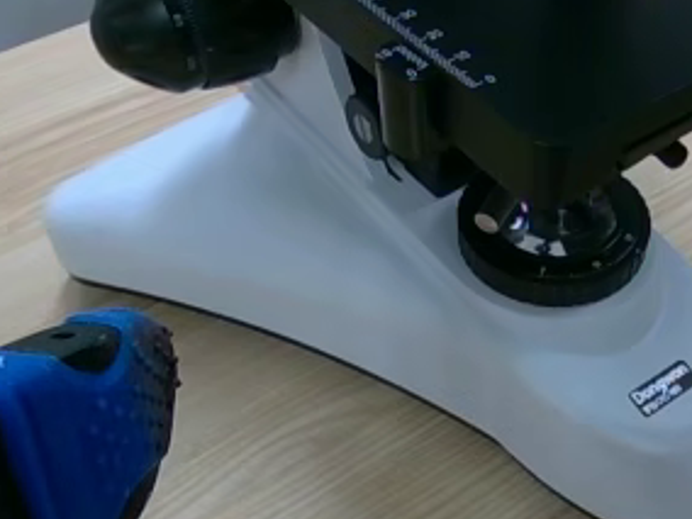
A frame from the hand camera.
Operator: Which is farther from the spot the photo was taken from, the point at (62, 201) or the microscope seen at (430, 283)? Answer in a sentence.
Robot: My answer is the point at (62, 201).
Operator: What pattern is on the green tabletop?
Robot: It's light brown wood grain, not green
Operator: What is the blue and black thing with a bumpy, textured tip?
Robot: A gripper finger
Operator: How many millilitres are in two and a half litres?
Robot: There are 2,500 millilitres in two and a half litres.
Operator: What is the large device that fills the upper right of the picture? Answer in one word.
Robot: Microscope
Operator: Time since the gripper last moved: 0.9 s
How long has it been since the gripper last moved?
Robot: 0.9 s
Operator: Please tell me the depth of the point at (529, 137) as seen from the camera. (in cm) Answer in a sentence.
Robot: It's roughly 19.8 cm from the lens.
